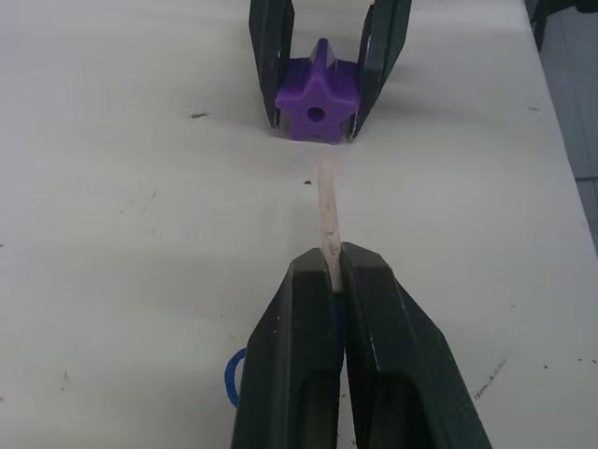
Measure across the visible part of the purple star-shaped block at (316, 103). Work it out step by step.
True span ~ 3.6 cm
Edge pixels: (304, 139), (333, 56)
Apparent span = sqrt((333 - 304)**2 + (139 - 56)**2) = 88 px
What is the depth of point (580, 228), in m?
0.13
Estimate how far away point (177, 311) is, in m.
0.11
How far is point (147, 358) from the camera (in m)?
0.11
